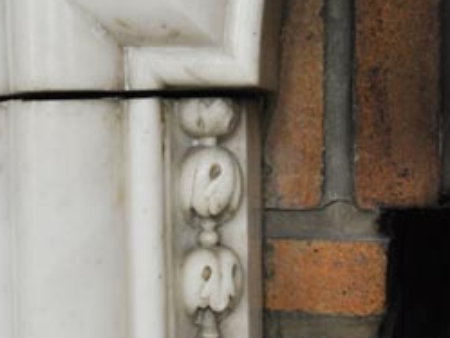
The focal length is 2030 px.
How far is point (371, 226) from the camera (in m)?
1.048
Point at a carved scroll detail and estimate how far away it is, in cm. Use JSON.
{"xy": [212, 291], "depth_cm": 101.7}
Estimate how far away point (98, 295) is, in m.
1.007
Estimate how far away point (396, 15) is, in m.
1.032
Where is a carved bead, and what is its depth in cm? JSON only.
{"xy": [210, 183], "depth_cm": 101.2}
